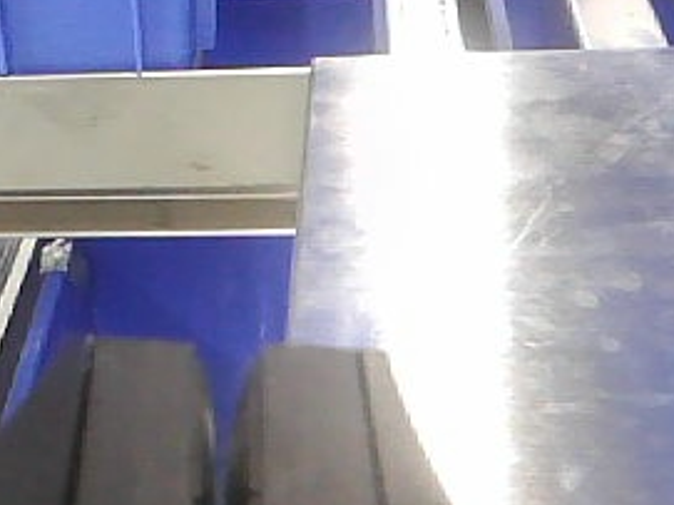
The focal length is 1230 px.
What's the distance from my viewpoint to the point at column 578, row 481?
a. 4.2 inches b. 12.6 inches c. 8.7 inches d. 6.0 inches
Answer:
b
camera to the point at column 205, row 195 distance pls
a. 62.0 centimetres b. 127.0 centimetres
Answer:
a
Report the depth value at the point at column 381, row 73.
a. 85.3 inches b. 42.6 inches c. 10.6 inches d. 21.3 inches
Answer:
d
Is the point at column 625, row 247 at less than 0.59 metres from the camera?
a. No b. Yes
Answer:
b
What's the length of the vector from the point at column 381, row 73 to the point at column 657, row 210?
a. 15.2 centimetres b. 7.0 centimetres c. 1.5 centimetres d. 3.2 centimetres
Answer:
a
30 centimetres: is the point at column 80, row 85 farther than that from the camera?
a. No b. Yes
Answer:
b
